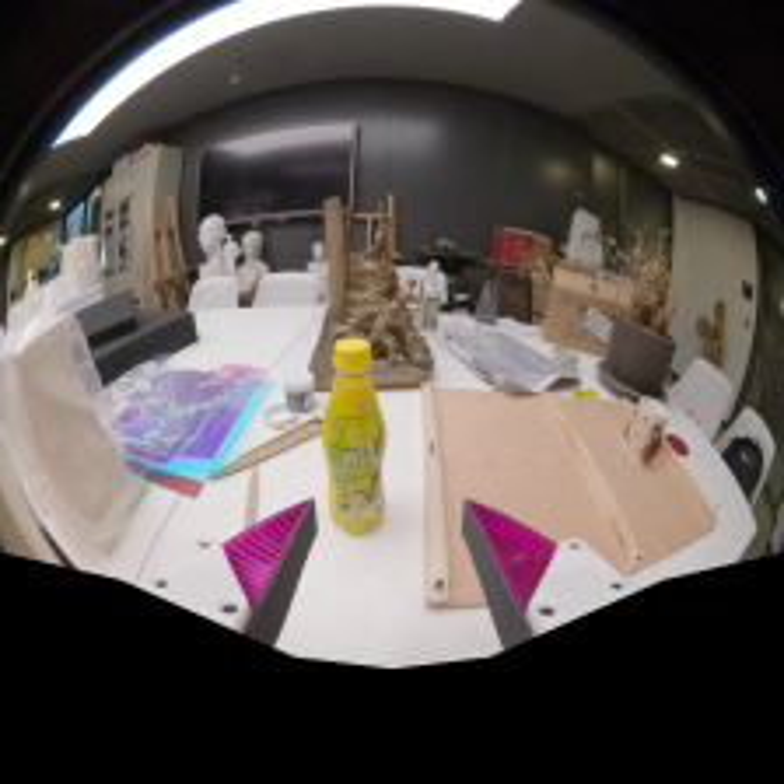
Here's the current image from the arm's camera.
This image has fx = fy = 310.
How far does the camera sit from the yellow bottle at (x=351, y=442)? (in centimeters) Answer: Close to 26.4cm.
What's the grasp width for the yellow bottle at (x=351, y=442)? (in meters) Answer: Approximately 0.053m.
